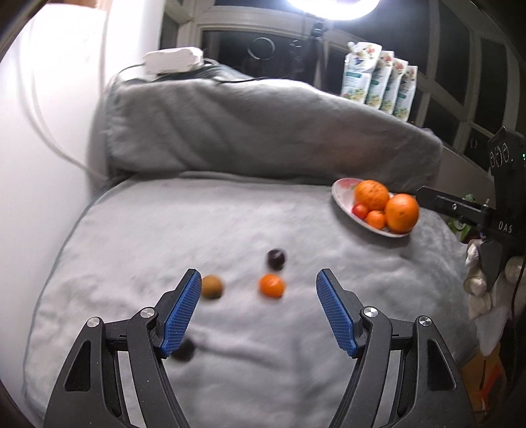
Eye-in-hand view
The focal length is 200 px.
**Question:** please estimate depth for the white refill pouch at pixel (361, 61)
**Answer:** Along the camera's viewing axis, the white refill pouch at pixel (361, 61) is 0.405 meters out.

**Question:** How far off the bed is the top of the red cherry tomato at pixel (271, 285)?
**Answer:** Measured up from the bed, the highest point of the red cherry tomato at pixel (271, 285) is at 0.015 meters.

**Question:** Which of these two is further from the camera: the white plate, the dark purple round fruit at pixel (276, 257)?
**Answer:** Of the pair the white plate and the dark purple round fruit at pixel (276, 257), the one farther out is the white plate.

